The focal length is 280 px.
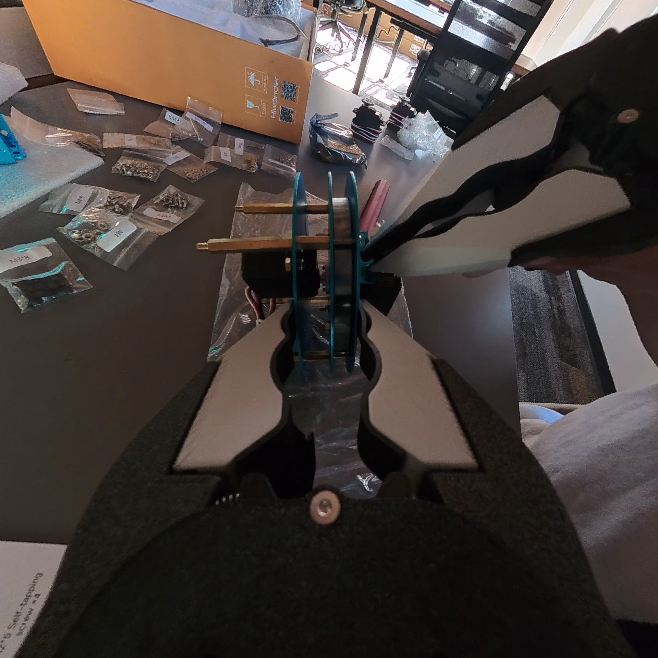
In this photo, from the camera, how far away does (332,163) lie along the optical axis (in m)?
0.384

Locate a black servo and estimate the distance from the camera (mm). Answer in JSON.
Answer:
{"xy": [267, 274], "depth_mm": 137}

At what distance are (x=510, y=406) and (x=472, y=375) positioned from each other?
0.133 ft

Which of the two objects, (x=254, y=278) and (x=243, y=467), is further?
(x=254, y=278)

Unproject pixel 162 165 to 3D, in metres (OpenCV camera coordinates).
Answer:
(-0.170, -0.167, 0.282)

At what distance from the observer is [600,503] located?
17.8 cm

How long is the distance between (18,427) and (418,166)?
549 mm

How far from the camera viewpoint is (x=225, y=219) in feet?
0.884

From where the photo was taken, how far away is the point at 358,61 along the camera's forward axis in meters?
3.225

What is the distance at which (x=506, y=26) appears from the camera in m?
1.442

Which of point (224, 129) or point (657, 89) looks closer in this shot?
point (657, 89)

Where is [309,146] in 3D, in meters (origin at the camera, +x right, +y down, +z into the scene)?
(-0.028, -0.258, 0.392)

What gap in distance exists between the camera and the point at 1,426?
0.144 m

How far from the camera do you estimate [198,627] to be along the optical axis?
3.9 cm

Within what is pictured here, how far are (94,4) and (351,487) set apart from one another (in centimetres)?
49.6

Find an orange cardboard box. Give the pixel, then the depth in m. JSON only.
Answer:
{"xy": [171, 64], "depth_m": 0.309}

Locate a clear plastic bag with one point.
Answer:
[242, 213]

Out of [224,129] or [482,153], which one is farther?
[224,129]

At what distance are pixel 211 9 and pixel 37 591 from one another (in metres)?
0.613

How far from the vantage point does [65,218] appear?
222 mm
